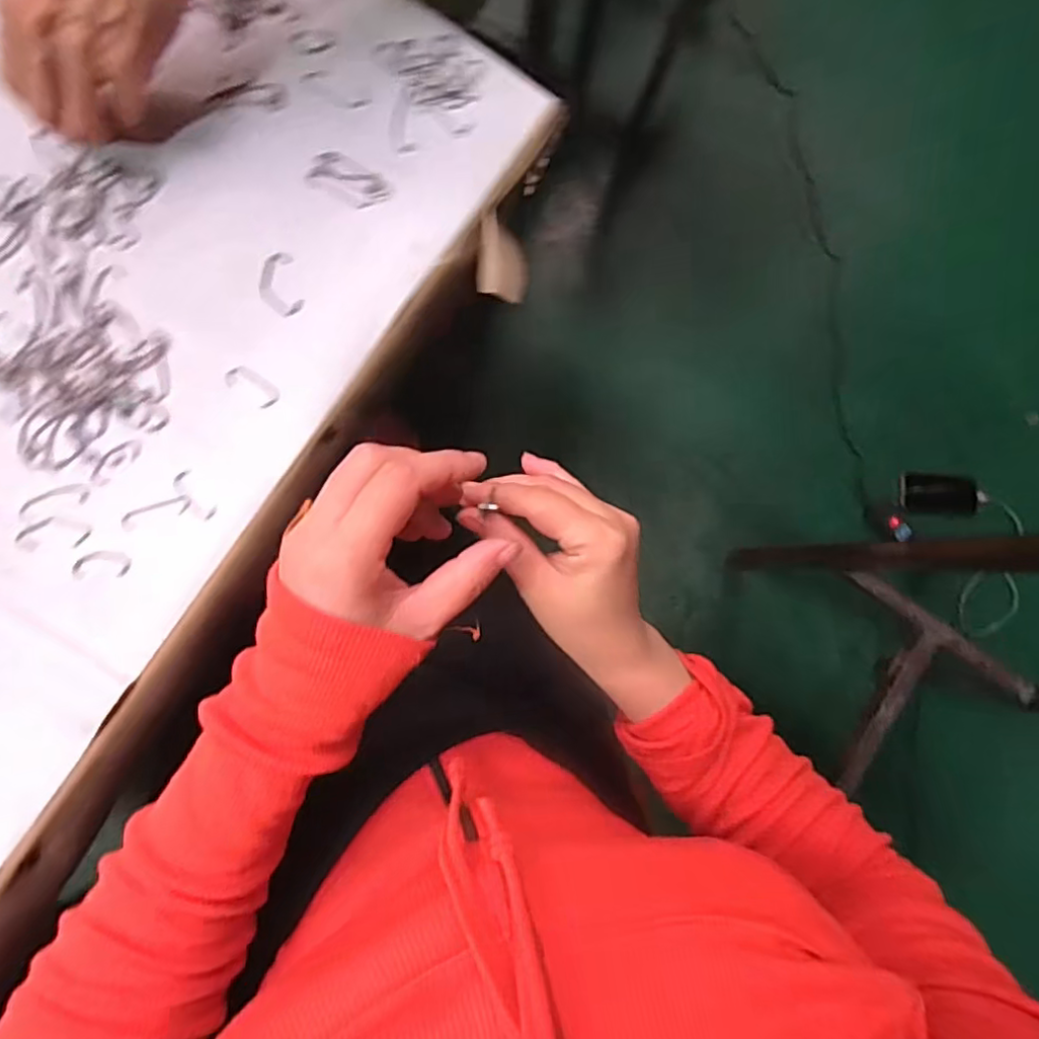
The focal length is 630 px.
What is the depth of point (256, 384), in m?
0.40
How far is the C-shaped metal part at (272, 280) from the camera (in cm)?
40.7
